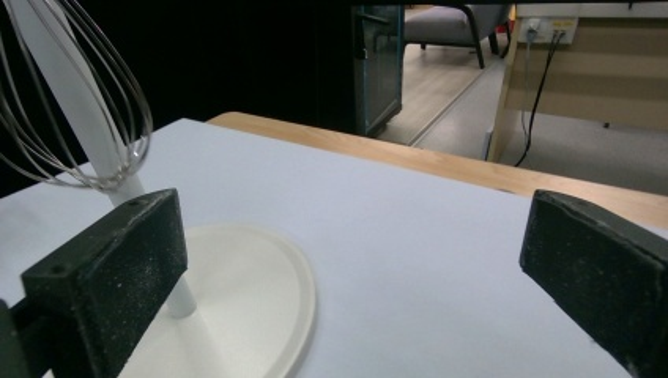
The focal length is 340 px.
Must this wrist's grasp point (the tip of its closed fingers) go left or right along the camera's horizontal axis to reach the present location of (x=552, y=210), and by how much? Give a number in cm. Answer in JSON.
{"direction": "right", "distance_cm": 4.5}

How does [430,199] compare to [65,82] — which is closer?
[65,82]

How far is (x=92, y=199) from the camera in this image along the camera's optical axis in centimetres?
44.7

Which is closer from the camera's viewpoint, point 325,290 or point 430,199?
point 325,290

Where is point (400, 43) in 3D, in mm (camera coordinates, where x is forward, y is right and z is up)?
(2018, 399, 859)

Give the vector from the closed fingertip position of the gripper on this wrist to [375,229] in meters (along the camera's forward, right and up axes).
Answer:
(0.232, 0.034, -0.034)

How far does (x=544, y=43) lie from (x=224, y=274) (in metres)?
1.38

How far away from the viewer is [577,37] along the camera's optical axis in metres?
1.15

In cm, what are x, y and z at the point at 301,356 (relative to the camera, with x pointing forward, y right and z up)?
(23.5, -2.2, -11.6)

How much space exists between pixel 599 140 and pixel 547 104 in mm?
764

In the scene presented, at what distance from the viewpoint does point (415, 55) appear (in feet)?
11.36

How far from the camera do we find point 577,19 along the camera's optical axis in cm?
112.0

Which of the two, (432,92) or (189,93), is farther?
(432,92)

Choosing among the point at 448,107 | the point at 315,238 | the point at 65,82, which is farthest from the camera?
the point at 448,107

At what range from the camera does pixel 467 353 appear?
230 millimetres

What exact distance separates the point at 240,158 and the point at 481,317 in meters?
0.37

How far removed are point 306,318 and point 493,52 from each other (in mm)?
3619

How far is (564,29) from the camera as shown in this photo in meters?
1.15

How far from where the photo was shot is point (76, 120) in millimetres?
171

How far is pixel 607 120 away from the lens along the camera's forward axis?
1.22 m

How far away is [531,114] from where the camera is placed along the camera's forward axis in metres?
1.38

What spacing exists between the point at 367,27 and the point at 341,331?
1555mm

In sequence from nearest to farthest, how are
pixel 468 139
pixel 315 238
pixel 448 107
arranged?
1. pixel 315 238
2. pixel 468 139
3. pixel 448 107

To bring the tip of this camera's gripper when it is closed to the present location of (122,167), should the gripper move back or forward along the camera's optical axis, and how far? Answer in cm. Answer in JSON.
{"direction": "forward", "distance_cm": 7.8}

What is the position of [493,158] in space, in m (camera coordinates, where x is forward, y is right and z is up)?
(1.548, 0.728, 0.138)

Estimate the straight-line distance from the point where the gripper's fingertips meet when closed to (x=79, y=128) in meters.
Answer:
0.16

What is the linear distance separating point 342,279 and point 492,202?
184mm
